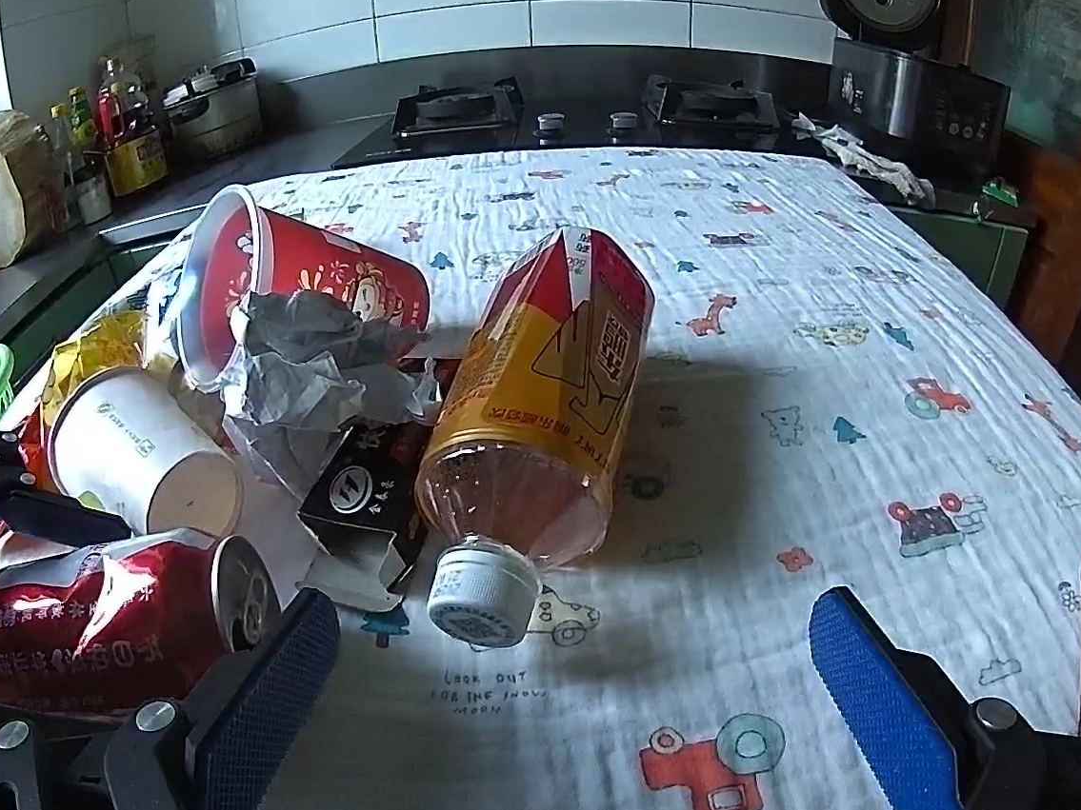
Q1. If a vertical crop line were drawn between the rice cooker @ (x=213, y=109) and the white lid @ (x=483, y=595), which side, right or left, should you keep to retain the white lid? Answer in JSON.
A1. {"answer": "right"}

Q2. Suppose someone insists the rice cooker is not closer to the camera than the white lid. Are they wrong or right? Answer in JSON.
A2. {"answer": "right"}

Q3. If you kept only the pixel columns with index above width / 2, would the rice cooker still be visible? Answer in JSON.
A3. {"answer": "no"}

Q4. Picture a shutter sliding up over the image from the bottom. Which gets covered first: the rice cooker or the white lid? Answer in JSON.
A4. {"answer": "the white lid"}

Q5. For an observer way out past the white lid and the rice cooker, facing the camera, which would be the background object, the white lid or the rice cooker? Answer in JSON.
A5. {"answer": "the white lid"}

